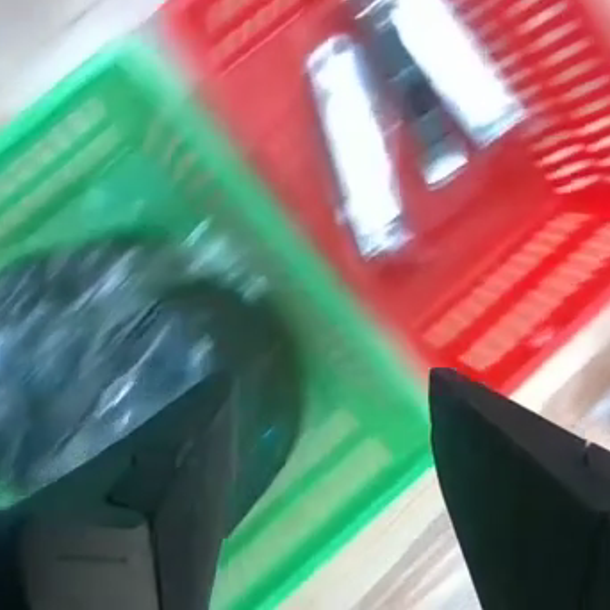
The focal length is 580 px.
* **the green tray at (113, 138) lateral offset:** Left 67 millimetres
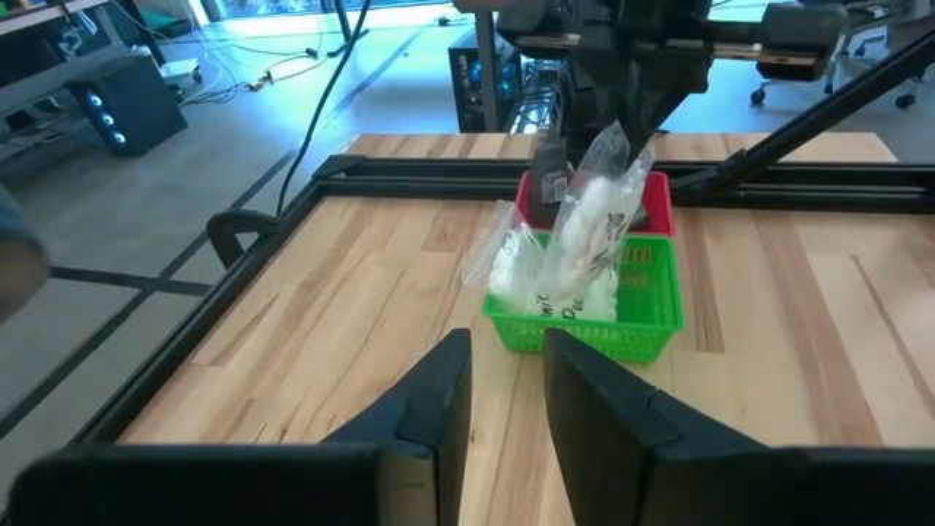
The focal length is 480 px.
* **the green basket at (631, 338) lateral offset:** Right 114 millimetres
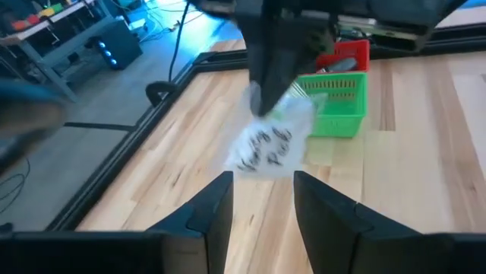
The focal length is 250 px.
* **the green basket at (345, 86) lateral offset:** Right 168 millimetres
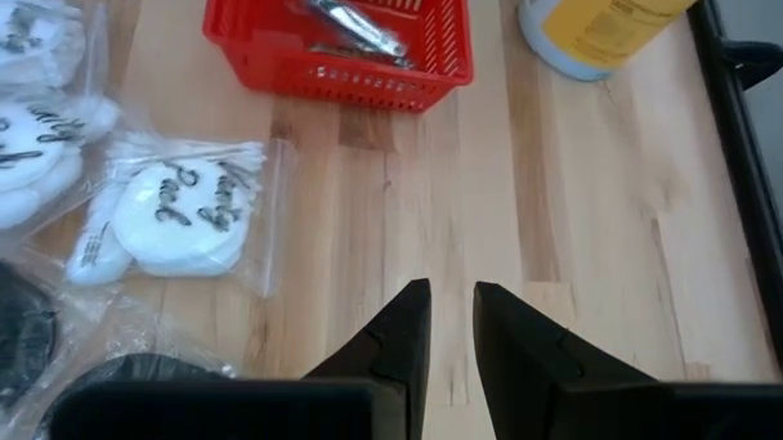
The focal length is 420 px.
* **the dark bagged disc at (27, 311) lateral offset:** Left 194 millimetres
